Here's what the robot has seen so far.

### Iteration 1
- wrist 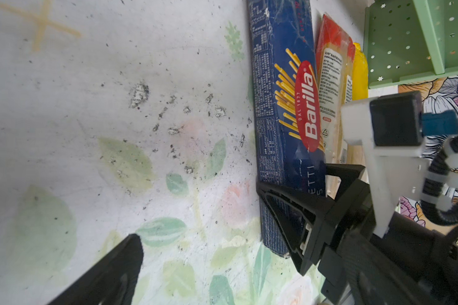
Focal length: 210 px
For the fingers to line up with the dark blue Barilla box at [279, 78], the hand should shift 0.036m to the right.
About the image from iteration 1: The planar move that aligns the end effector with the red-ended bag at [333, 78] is 0.129m to the right and 0.016m up.

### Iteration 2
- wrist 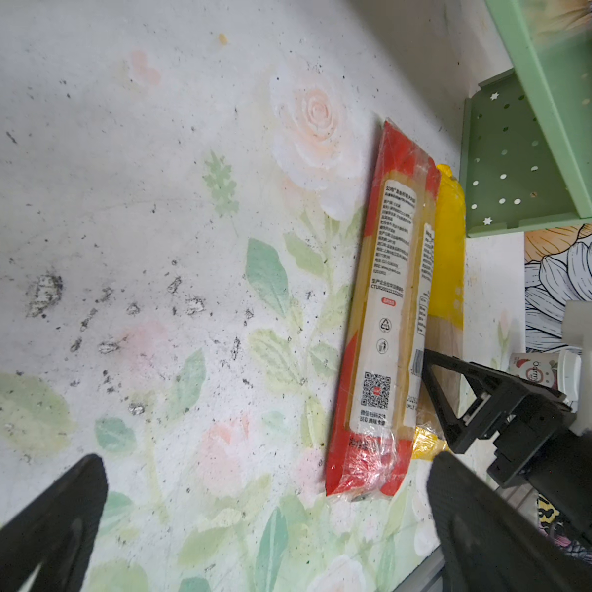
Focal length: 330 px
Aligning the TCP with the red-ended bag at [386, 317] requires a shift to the right.
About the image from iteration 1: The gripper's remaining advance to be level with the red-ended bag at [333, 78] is 0.226m.
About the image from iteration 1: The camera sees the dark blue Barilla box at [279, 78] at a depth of 0.197m.
